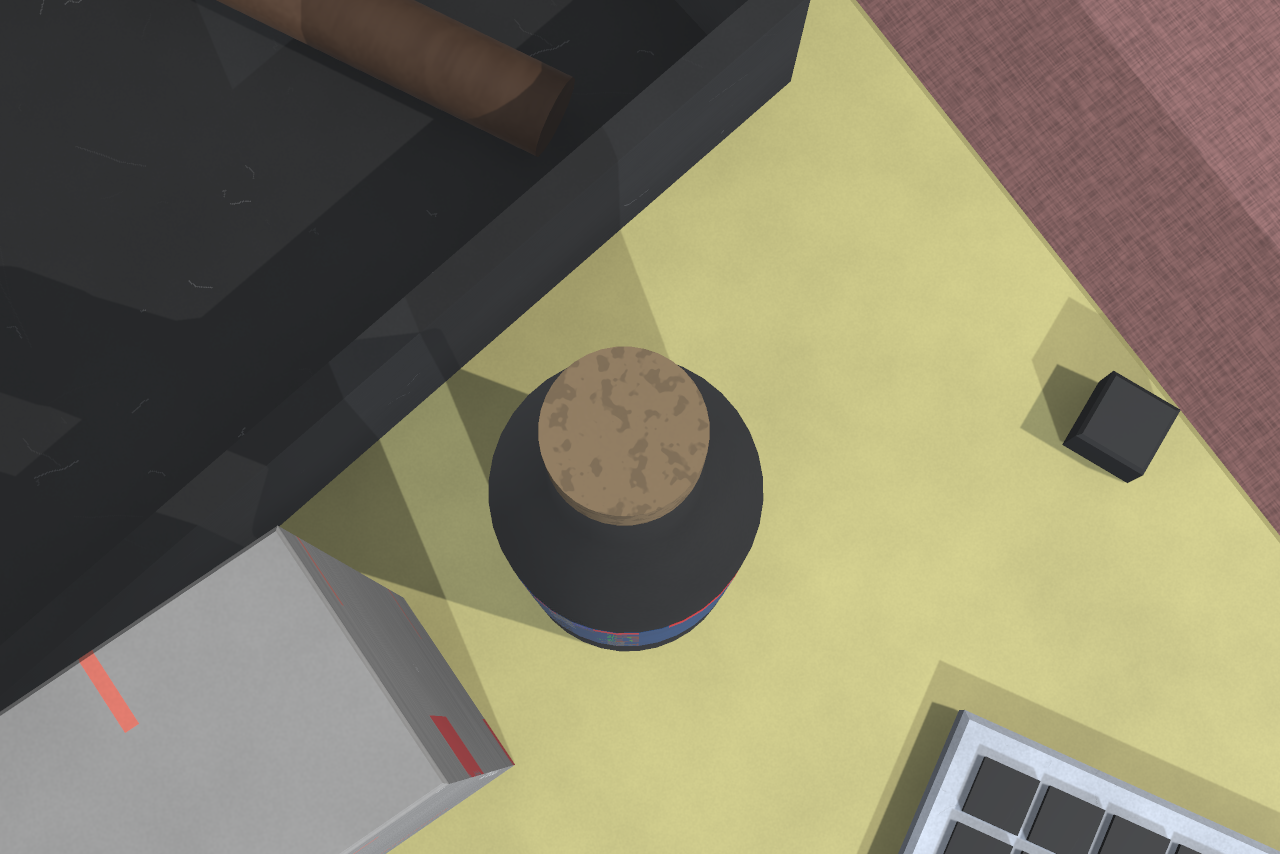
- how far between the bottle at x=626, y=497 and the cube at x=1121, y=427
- 253 mm
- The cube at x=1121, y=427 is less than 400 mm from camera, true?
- no
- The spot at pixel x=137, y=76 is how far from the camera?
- 616 mm
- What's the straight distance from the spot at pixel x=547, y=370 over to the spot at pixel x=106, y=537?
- 132 mm
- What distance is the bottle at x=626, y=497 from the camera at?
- 370 mm
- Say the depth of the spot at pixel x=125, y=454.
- 601 mm
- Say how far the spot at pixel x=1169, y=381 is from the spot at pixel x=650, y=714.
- 1016 mm
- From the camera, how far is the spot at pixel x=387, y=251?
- 609 mm
